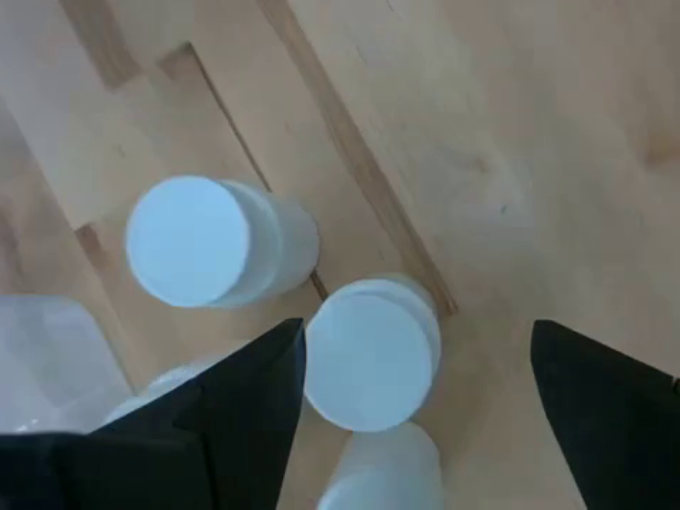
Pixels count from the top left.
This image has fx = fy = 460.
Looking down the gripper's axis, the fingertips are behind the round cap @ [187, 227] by 0.021 m.
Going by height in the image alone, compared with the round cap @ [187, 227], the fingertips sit lower.
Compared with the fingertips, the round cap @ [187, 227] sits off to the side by 0.061 m left.
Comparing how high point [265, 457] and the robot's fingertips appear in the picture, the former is lower.
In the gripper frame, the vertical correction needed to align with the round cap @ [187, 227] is 0.021 m up.
